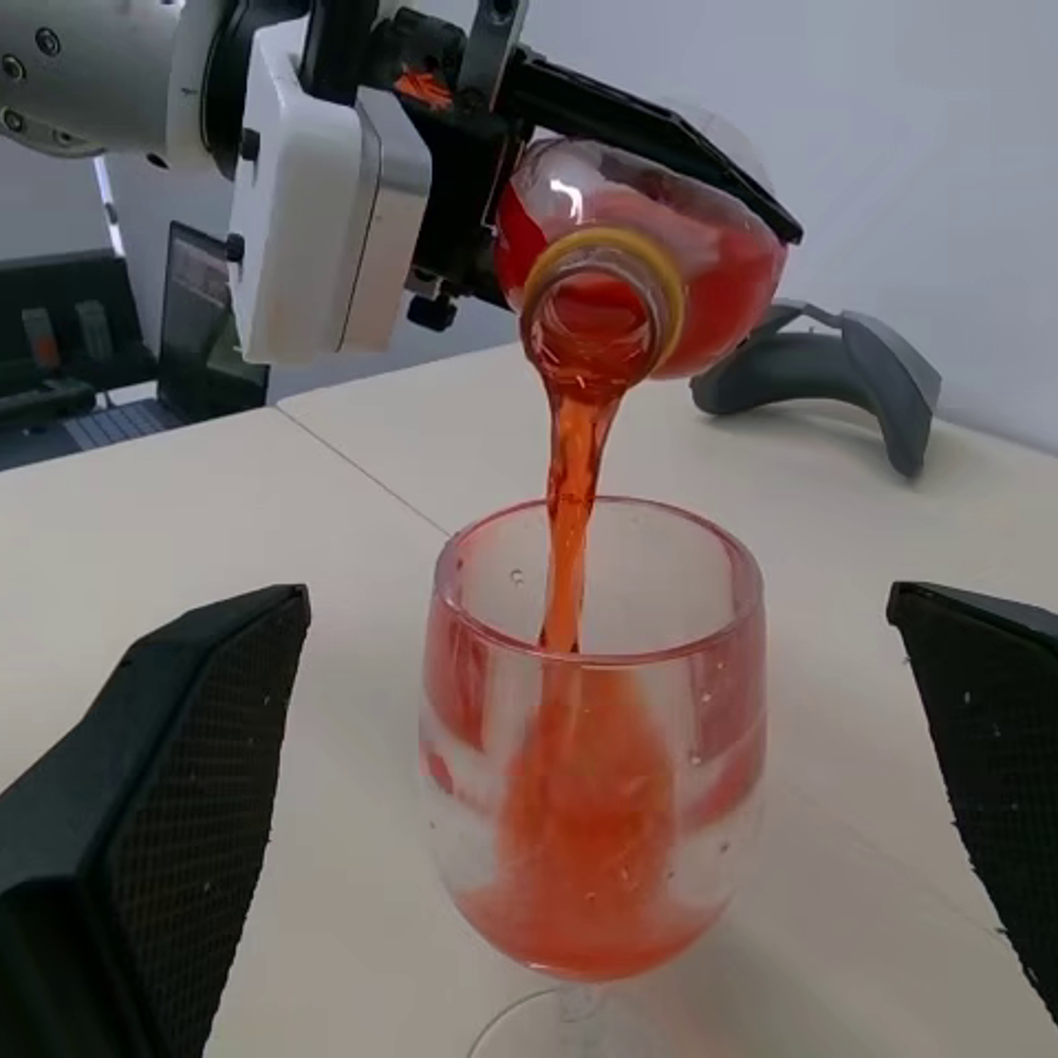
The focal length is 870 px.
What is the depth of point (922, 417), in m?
0.519
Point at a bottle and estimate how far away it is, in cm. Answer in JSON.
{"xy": [635, 270], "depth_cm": 16.7}
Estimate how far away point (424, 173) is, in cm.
15.3
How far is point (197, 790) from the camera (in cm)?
6.9
